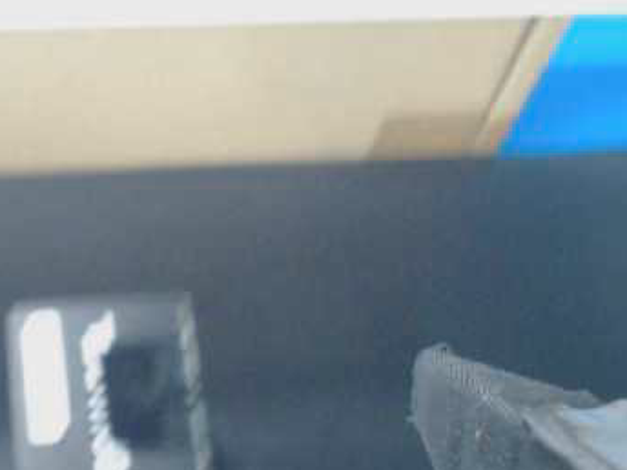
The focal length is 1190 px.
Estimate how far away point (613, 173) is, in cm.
43.5
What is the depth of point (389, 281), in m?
0.404
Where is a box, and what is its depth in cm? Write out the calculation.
Location: (112, 439)
Endpoints: (12, 443), (206, 424)
Span in pixels = √((206 − 12)² + (443 − 424)²) = 195 px
Actual span ≈ 5.1 cm
Distance = focal length × actual span / span in pixels = 1190 × 5.1 / 195 = 31.1 cm
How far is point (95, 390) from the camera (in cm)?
31.3
